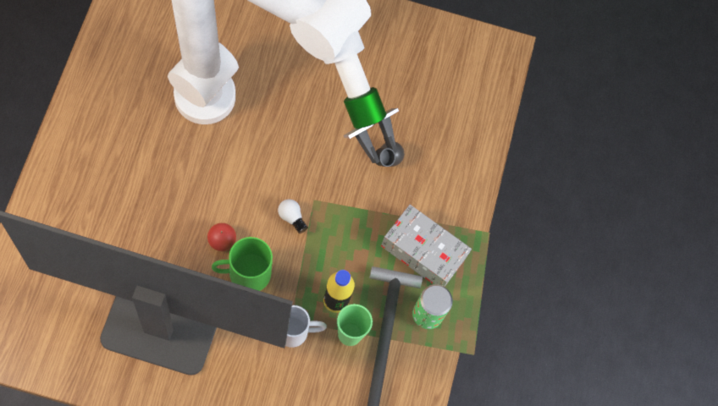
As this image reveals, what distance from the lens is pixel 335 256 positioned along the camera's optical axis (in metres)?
2.425

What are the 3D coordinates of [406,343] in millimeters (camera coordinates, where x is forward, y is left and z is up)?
(2374, -101, -297)

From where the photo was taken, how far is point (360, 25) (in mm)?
2070

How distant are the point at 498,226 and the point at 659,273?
50.8 cm

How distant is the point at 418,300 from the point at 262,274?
0.326 metres

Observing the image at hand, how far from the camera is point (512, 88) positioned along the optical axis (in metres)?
2.609

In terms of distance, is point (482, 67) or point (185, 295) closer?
point (185, 295)

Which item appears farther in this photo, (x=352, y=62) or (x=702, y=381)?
(x=702, y=381)

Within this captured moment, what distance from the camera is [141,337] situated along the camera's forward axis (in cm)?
231.4

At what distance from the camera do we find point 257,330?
2.131m

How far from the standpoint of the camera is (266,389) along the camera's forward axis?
231.2 centimetres

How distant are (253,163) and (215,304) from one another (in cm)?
51.8

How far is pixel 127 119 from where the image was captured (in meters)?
2.489

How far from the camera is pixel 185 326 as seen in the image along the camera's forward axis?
2.331 m

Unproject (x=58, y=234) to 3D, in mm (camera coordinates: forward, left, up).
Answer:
(1915, 510, -54)

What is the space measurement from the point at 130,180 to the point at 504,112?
0.855 metres

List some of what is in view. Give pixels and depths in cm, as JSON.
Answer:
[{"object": "mug", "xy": [301, 326], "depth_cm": 236.0}, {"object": "cap", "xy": [385, 156], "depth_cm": 216.8}]

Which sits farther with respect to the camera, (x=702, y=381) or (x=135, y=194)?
(x=702, y=381)
